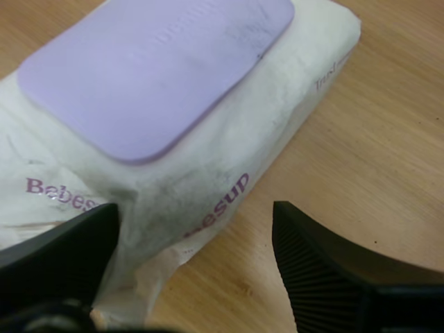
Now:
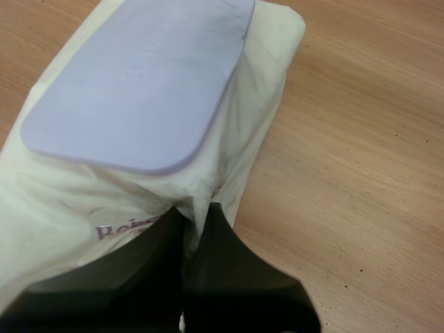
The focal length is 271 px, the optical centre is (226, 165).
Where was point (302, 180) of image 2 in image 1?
[331, 151]
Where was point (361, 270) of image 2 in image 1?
[375, 241]
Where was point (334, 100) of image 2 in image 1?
[377, 77]
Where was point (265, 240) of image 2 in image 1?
[287, 200]
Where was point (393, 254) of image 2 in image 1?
[409, 233]
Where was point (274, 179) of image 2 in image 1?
[304, 146]
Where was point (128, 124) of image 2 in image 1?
[180, 69]
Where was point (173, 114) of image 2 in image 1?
[221, 65]
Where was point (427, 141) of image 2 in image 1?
out of view
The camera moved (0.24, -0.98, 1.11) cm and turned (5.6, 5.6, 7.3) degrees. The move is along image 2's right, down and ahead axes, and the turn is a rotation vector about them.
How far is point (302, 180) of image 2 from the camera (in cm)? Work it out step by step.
Match in image 1: (331, 151)
Lens distortion: small
Without the rotation = (331, 151) rotated by (-5.6, -5.6, -7.3) degrees = (301, 166)
Disparity in y = 166 - 180 = -14 px
Pixels from centre = 166 - 165 = 1 px
Depth = (focal length × move down - pixels from centre × move ahead) / disparity = (271 × (-0.98) - 1 × 1.11) / (-14) = (-265.58 - 1.11) / (-14) = -266.69 / (-14) = 19.0 cm
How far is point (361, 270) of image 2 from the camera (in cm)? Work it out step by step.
Match in image 1: (375, 241)
Lens distortion: small
Without the rotation = (375, 241) rotated by (-5.6, -5.6, -7.3) degrees = (356, 248)
Disparity in y = 248 - 270 = -22 px
Pixels from centre = 248 - 165 = 83 px
Depth = (focal length × move down - pixels from centre × move ahead) / disparity = (271 × (-0.98) - 83 × 1.11) / (-22) = (-265.58 - 92.13) / (-22) = -357.71 / (-22) = 16.3 cm
